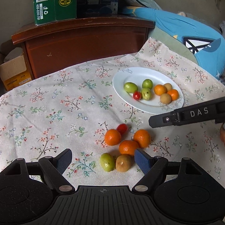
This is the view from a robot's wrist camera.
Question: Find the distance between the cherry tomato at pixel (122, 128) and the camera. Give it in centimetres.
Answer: Close to 24.2cm.

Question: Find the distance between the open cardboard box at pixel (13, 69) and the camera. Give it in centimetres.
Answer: Close to 37.3cm.

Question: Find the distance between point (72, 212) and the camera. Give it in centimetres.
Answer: Close to 4.0cm.

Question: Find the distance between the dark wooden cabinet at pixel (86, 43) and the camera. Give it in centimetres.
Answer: Close to 36.4cm.

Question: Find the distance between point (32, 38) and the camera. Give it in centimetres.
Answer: Close to 26.2cm.

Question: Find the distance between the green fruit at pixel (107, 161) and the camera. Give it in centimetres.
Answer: Close to 18.8cm.

